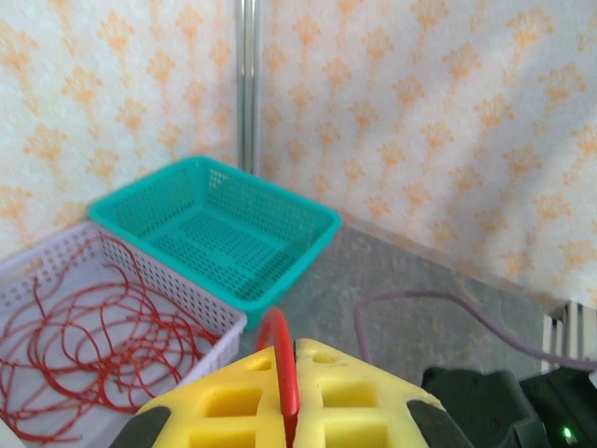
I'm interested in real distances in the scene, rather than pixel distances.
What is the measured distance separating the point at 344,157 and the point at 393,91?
0.169 meters

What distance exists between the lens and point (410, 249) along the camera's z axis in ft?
2.470

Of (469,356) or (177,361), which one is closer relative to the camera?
(177,361)

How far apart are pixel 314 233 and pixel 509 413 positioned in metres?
0.450

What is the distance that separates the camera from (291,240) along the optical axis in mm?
691

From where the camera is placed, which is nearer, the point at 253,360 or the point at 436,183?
the point at 253,360

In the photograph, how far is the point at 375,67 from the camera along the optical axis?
646 millimetres

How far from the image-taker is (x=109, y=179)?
0.618 meters

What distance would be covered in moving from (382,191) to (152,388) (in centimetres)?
54.5

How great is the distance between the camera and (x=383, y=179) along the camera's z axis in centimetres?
74.5

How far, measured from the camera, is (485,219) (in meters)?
0.670

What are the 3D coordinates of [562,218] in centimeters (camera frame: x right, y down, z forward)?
(44.2, -1.0, 59.9)

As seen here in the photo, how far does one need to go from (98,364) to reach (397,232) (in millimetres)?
596

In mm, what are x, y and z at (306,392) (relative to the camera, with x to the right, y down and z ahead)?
(2, 30, 66)

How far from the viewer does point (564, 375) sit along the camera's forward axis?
0.897 feet

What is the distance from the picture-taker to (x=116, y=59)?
0.543 metres

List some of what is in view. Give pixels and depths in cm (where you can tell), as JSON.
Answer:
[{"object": "lilac basket", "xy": [187, 290], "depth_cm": 52.2}, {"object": "teal basket", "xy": [215, 238], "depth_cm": 70.6}, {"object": "red cable", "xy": [277, 341]}]

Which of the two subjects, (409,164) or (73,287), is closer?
(73,287)
